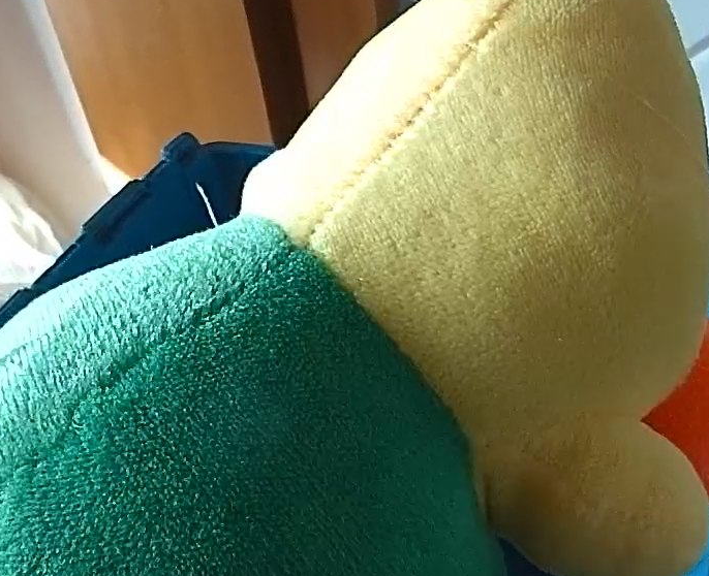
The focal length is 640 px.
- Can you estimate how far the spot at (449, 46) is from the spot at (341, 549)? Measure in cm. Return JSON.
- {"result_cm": 7}
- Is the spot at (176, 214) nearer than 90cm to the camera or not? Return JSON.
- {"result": true}
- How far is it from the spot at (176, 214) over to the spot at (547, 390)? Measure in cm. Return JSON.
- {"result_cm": 41}
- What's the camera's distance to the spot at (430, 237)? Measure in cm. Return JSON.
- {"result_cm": 8}
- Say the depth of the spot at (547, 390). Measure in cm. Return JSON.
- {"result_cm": 9}
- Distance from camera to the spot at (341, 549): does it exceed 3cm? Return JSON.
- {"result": true}
